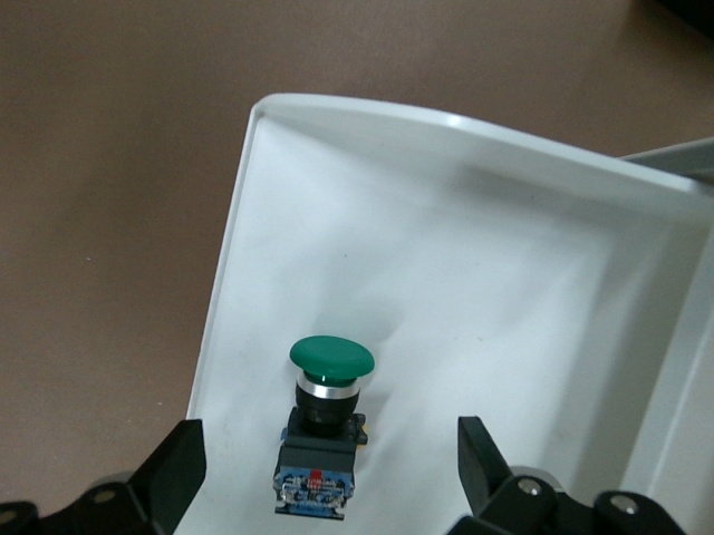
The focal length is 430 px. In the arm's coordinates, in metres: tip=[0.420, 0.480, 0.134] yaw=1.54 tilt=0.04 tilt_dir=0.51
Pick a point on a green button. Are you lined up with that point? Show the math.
Green button: at (331, 418)
Spot straight below the gripper: (332, 400)
Offset right in the image: about -0.001 m
Offset up in the image: about -0.010 m
Image right, in the arm's axes = (cos(yaw), sin(yaw)) = (cos(1.54), sin(1.54)) = (0.031, 1.000)
Image up, in the arm's axes = (-sin(yaw), cos(yaw)) = (-1.000, 0.031)
Move = offset right * image right + offset up * image up = -0.001 * (0.031, 1.000) + (-0.010) * (-1.000, 0.031) = (0.010, -0.001) m
Target = tip + move = (0.420, 0.480) + (0.010, -0.001) = (0.430, 0.479) m
Length of the move = sqrt(0.010^2 + (-0.001)^2) = 0.010 m
Lined up (within 0.02 m)? 0.010 < 0.02, so yes
